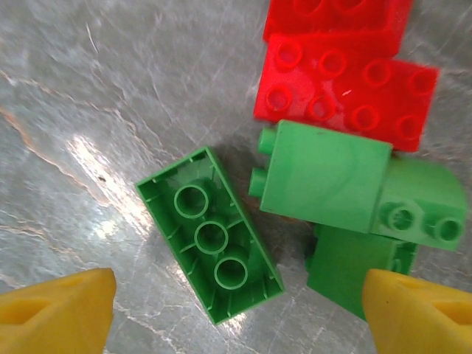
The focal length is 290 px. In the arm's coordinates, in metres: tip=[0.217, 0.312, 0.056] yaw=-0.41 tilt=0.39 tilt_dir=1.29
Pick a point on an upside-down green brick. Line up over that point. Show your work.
Upside-down green brick: pixel (210, 234)
Spot straight below the gripper: (242, 259)
Error right in the image ≈ -0.014 m
Error up in the image ≈ 0.008 m
Image right, in the arm's axes = (cos(yaw), sin(yaw)) = (cos(-0.41), sin(-0.41)) = (0.917, -0.399)
Image up, in the arm's axes = (-sin(yaw), cos(yaw)) = (0.399, 0.917)
Move = error right × image right + error up × image up = -0.014 × (0.917, -0.399) + 0.008 × (0.399, 0.917) = (-0.010, 0.013) m
Goal = tip + move = (0.217, 0.312) + (-0.010, 0.013) = (0.207, 0.325) m
Length of the move = √((-0.010)² + 0.013²) = 0.016 m
Lined up before moving (within 0.02 m)? 0.016 < 0.02, so yes
